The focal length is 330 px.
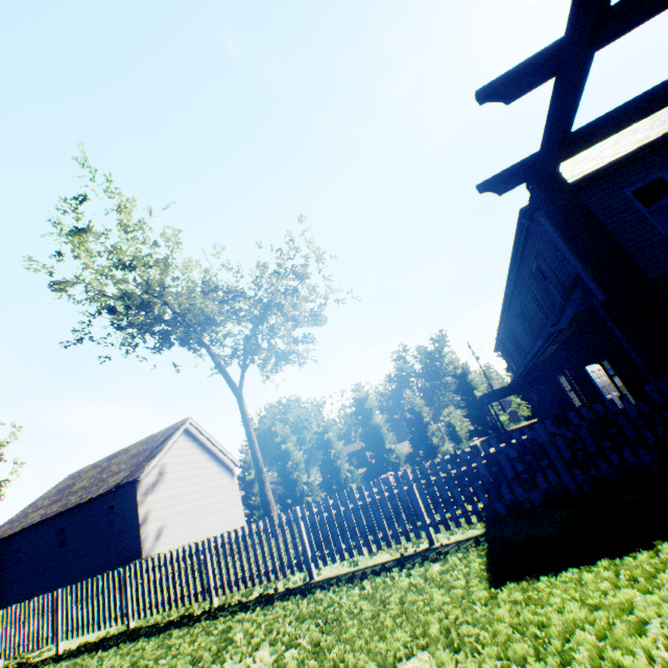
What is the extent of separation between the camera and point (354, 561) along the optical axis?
7156 millimetres

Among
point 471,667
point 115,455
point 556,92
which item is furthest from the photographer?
point 115,455

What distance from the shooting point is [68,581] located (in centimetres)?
2264

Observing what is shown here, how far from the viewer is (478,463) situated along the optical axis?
6352mm

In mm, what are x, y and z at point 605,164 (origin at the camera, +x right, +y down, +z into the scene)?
(7575, -4725, 9305)

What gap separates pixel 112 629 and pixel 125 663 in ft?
17.1

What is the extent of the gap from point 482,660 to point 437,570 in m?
2.35

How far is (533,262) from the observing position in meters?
12.0

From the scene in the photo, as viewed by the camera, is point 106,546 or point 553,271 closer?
point 553,271

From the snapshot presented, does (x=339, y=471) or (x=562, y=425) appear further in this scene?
(x=339, y=471)

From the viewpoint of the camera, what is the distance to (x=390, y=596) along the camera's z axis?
4.48 metres

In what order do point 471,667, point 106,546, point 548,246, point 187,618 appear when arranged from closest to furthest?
point 471,667, point 187,618, point 548,246, point 106,546

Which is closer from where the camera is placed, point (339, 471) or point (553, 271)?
point (553, 271)

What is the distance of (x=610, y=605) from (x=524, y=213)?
9981mm

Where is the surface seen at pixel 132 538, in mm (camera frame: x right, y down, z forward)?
(-13010, 13145, 21516)

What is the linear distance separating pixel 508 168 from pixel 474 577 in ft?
15.3

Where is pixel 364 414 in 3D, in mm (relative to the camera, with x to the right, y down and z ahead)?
(3402, 8938, 36906)

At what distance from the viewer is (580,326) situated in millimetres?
10781

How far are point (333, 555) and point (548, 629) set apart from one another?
5077mm

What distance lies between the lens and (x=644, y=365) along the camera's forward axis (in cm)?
826

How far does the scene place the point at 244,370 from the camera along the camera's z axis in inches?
869

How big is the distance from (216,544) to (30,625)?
22.6ft

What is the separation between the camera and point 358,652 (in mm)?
3381
